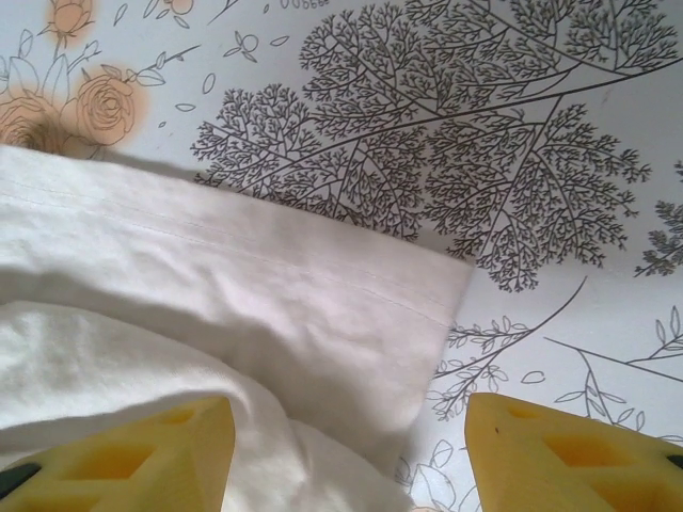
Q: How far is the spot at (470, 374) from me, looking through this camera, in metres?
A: 0.136
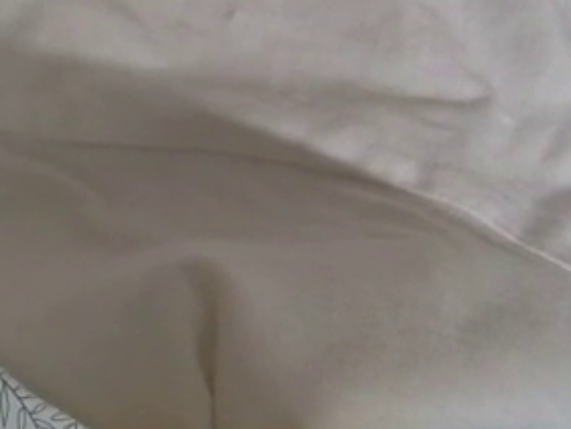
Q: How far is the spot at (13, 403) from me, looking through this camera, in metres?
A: 0.184
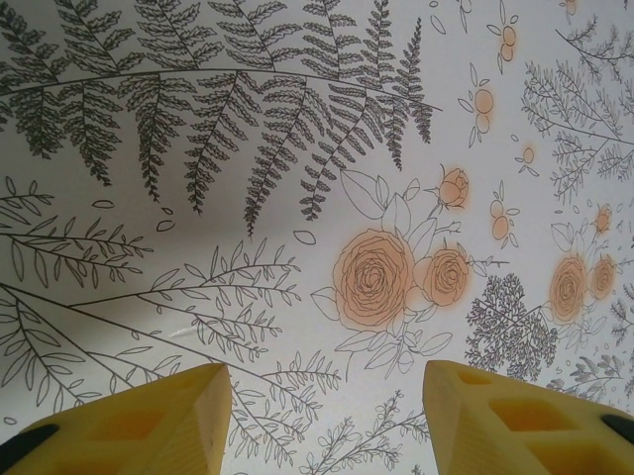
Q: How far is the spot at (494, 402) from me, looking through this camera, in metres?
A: 0.069
